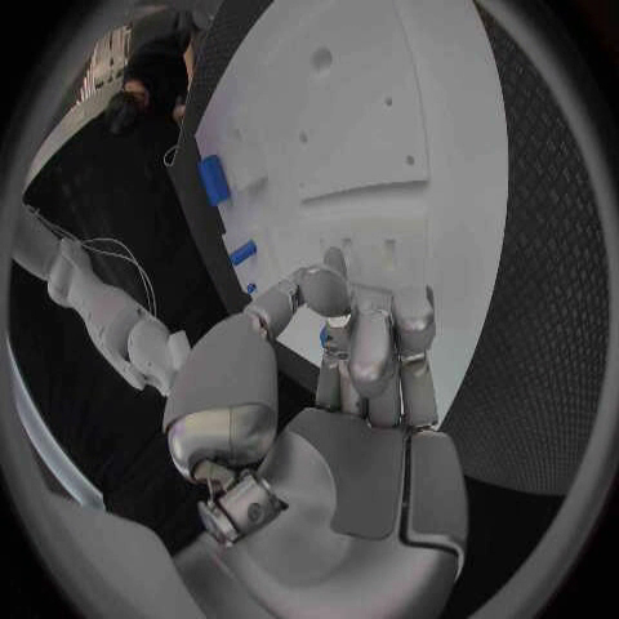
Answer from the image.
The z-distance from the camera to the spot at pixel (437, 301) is 11 centimeters.
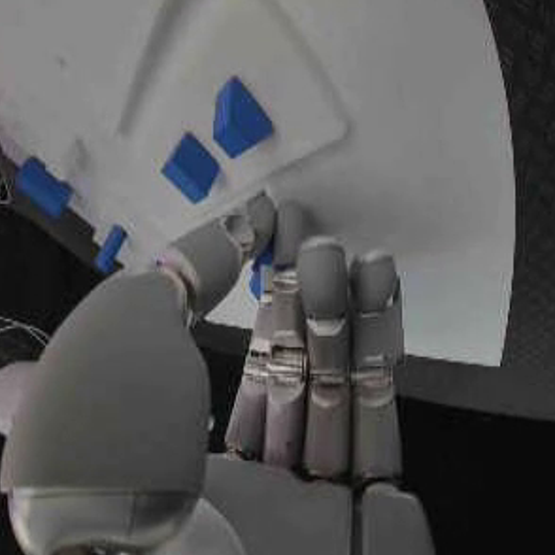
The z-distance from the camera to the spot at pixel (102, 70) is 9 centimeters.
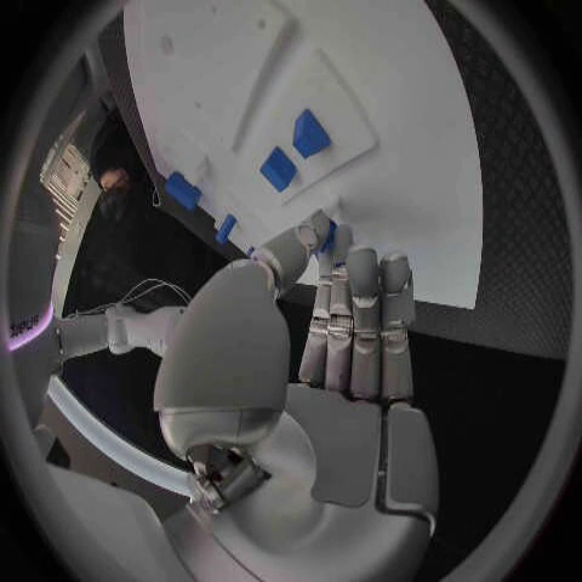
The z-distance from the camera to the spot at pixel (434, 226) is 9 centimeters.
